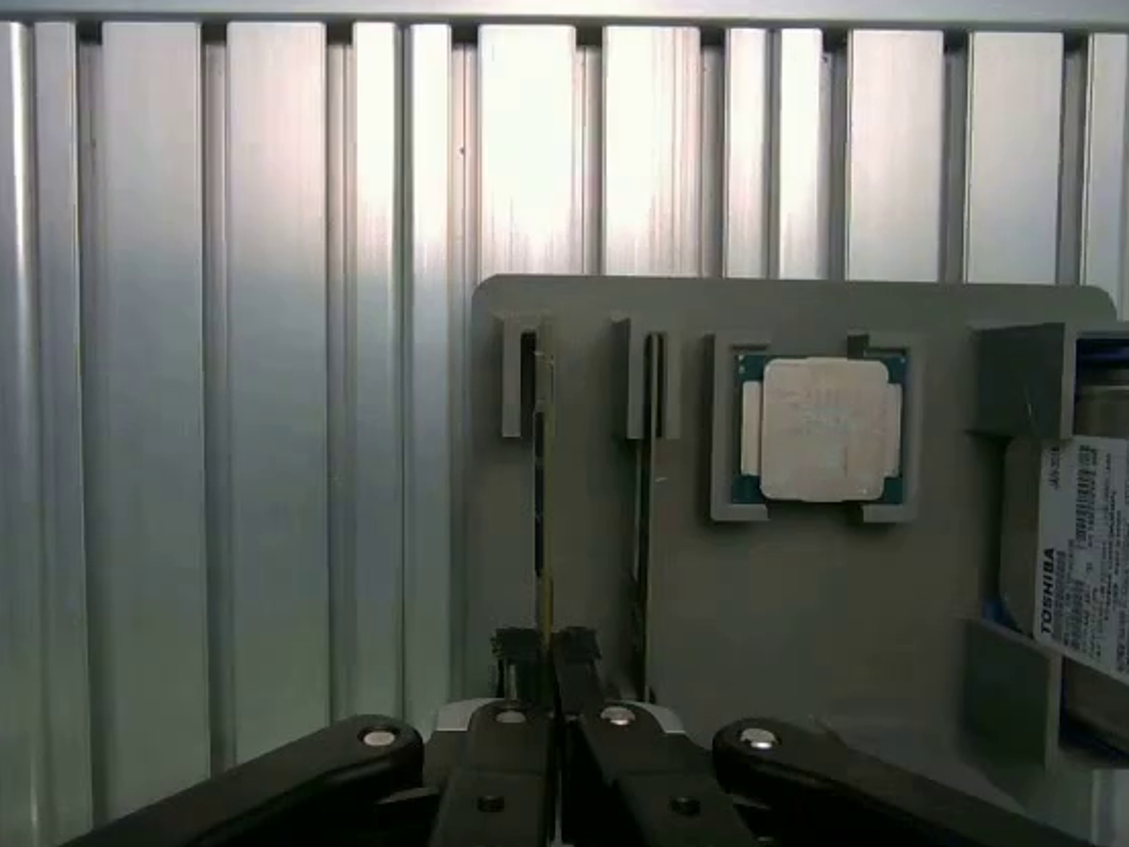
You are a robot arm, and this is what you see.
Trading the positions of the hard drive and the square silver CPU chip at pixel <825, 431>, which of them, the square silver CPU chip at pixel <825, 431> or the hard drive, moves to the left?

the hard drive

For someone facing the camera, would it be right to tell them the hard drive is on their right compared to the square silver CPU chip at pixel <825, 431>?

no

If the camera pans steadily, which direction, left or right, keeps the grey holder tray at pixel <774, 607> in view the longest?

right

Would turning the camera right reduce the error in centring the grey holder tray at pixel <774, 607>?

yes

